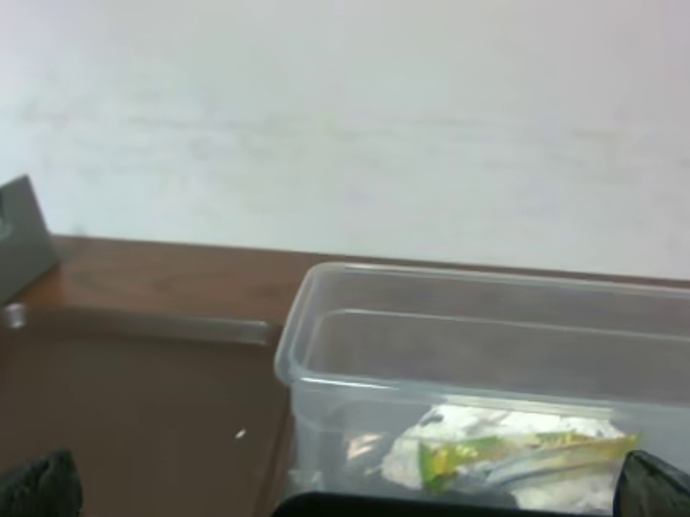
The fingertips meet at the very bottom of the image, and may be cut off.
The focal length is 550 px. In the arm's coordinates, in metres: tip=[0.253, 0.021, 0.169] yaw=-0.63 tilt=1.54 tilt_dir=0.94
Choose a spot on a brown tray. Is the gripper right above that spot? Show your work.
Brown tray: pixel (149, 392)
Going straight down, the gripper lands: below the image
Offset right in the image: about -0.143 m
Offset up in the image: about 0.254 m
Image right, in the arm's axes = (cos(yaw), sin(yaw)) = (cos(-0.63), sin(-0.63)) = (0.808, -0.589)
Image up, in the arm's axes = (-sin(yaw), cos(yaw)) = (0.589, 0.808)
Move = offset right * image right + offset up * image up = -0.143 * (0.808, -0.589) + 0.254 * (0.589, 0.808) = (0.034, 0.289) m
Goal = tip + move = (0.253, 0.021) + (0.034, 0.289) = (0.287, 0.310) m
Length of the move = sqrt(0.034^2 + 0.289^2) = 0.291 m
Lined up (within 0.02 m)? 0.291 >= 0.02, so no
